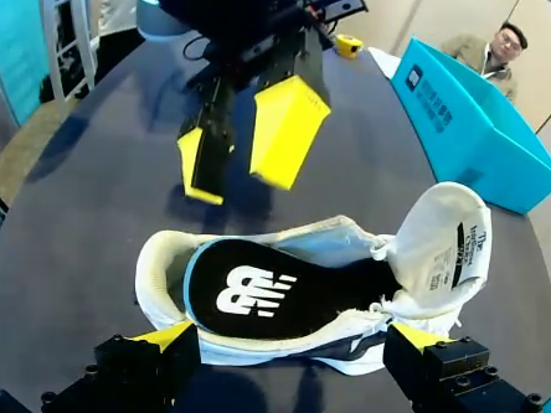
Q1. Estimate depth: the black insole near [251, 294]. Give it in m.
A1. 0.148 m

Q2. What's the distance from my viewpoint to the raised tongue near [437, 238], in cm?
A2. 11.8 cm

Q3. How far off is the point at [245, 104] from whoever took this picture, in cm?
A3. 39.1 cm

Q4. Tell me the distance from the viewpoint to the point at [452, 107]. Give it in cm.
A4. 33.8 cm

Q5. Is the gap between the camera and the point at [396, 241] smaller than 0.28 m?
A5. yes

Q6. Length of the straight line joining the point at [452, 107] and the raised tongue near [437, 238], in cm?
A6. 35.3 cm

